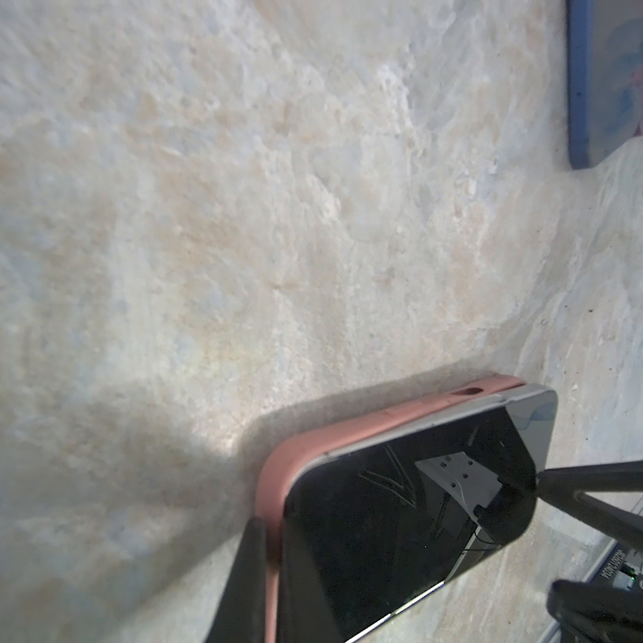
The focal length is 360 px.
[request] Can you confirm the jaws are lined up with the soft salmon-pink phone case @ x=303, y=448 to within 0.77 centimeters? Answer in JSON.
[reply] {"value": false}
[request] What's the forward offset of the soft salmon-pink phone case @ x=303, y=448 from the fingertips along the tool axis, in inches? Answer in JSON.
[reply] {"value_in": 0.5}
